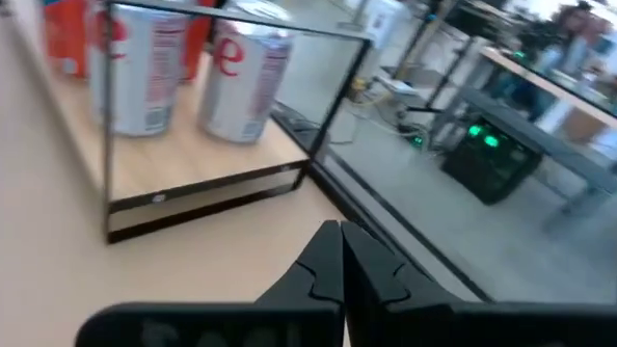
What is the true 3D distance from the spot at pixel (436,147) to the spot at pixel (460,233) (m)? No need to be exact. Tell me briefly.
Best guess: 1.0 m.
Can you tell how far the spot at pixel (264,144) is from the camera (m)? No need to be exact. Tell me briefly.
0.4 m, roughly.
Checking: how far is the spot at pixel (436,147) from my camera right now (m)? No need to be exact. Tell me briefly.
Estimated at 3.0 m.
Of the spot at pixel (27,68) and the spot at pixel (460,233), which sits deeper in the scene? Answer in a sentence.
I think the spot at pixel (460,233).
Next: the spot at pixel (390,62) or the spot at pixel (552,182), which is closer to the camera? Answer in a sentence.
The spot at pixel (552,182) is closer.
